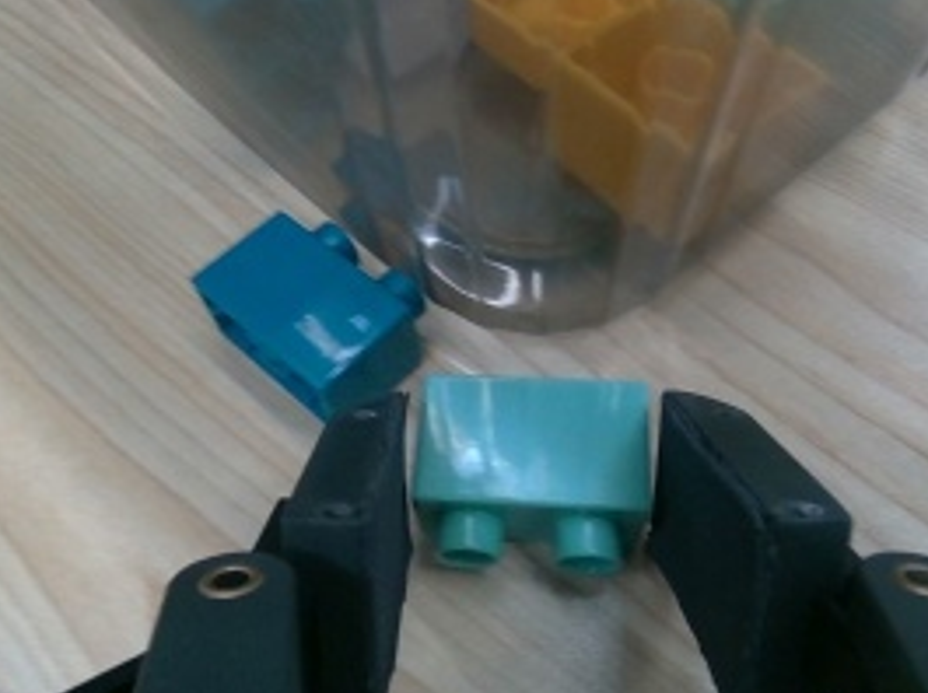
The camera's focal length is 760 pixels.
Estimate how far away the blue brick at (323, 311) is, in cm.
12.3
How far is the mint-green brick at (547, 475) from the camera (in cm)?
8.6
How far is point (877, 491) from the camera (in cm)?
11.2
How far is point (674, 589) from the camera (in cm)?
10.0
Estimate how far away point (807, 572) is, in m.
0.068
